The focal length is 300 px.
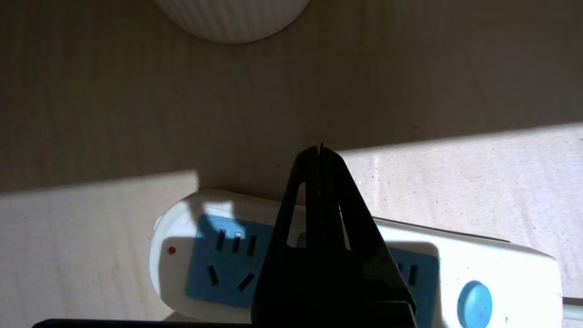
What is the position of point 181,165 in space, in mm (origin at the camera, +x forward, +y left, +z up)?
(153, 56, 1)

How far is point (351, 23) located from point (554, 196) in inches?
5.35

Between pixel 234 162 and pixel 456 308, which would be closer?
pixel 456 308

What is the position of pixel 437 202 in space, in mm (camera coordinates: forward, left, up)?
(145, -72, -17)

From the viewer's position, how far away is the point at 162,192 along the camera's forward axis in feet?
0.498

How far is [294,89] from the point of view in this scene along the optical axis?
0.154m

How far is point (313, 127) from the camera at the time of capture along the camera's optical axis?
153 millimetres

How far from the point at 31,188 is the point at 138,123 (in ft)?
0.211

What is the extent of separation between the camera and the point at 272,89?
154 millimetres

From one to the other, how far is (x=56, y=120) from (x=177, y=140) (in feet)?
0.213

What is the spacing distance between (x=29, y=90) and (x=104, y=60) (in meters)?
0.042

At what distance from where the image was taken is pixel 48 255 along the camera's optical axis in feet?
0.492

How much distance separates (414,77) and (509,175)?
0.227 feet

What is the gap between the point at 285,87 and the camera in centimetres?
15.4

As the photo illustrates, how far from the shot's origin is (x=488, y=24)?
6.00 inches

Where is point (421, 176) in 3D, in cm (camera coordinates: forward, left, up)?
(14.7, -6.5, -0.5)

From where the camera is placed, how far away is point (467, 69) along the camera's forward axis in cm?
15.1

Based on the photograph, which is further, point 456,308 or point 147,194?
point 147,194

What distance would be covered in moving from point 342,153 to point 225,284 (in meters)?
0.083

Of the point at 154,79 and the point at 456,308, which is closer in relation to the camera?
the point at 456,308

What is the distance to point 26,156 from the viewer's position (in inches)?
6.05
